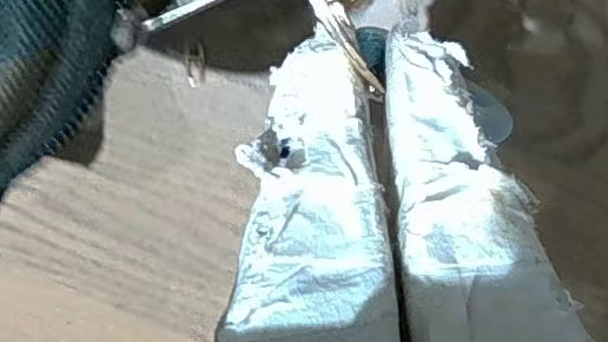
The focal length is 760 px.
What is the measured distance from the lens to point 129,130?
300 mm

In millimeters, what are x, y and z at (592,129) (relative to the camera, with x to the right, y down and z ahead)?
(107, -15, 280)

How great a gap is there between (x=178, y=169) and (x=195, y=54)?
0.158 ft

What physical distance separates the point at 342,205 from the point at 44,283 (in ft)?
0.894

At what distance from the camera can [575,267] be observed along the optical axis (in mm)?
298

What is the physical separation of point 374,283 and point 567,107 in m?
0.220

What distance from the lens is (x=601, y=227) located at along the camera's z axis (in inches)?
11.51

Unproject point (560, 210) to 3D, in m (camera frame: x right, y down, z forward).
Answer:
(0.098, 0.015, 0.293)

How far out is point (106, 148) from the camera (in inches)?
11.96

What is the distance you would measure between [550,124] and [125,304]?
190mm

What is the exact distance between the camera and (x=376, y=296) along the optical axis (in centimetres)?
7.9

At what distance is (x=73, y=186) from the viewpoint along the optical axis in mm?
313

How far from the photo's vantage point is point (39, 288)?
33.3cm

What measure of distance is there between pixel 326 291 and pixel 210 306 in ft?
0.832

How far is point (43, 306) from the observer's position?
33.6 centimetres

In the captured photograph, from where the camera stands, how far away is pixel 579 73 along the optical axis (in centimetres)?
27.4

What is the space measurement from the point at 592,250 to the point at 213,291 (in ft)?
0.499

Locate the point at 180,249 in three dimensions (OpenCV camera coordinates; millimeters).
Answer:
(-50, 32, 318)
